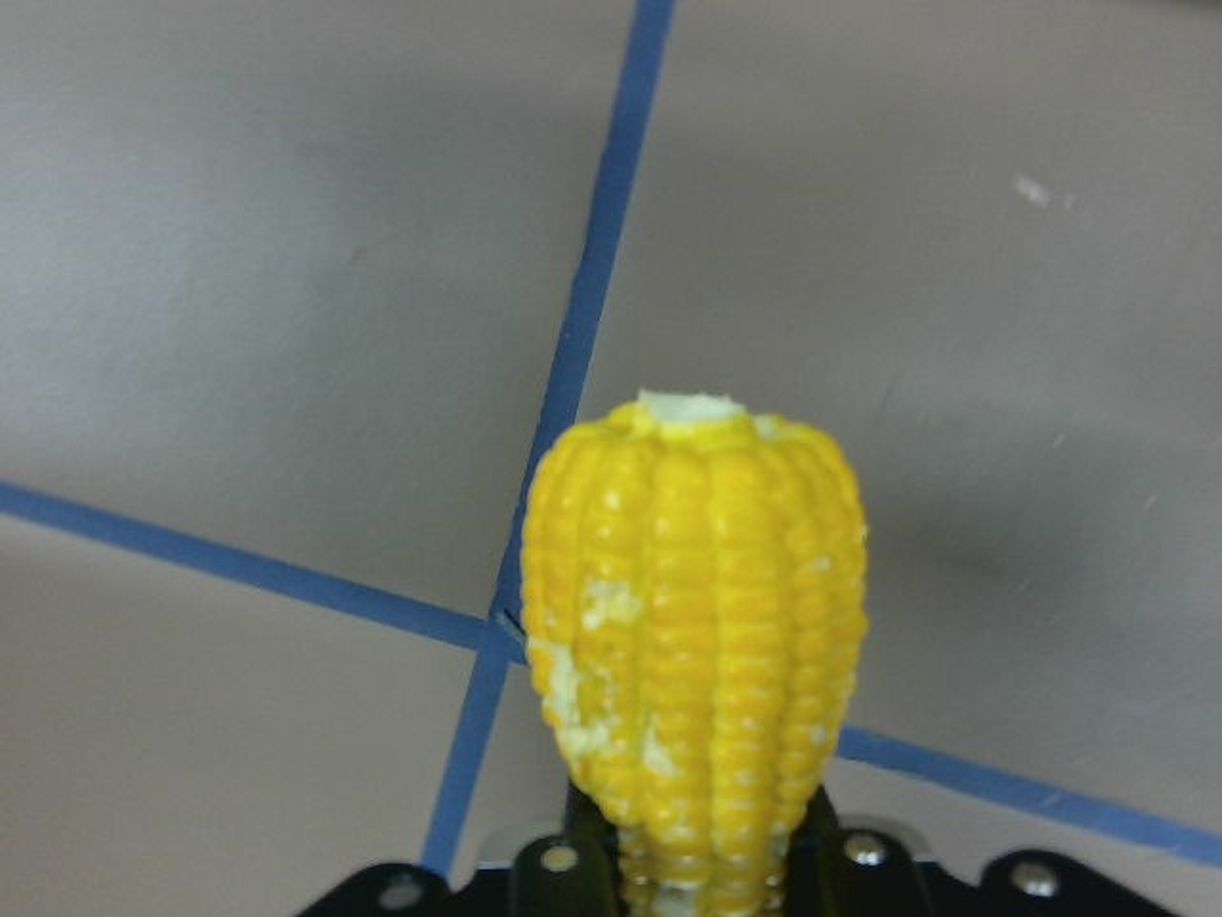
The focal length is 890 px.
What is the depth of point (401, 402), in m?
0.25
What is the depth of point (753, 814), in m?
0.12
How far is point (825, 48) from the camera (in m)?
0.23
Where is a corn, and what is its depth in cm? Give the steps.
Position in the image: (694, 533)
Edges: (529, 658), (858, 651)
Span in pixels = √((858 - 529)² + (658 - 651)²) = 329 px
Physical span ≈ 4.6 cm
Distance from the camera = focal length × physical span / span in pixels = 890 × 4.6 / 329 = 12.4 cm
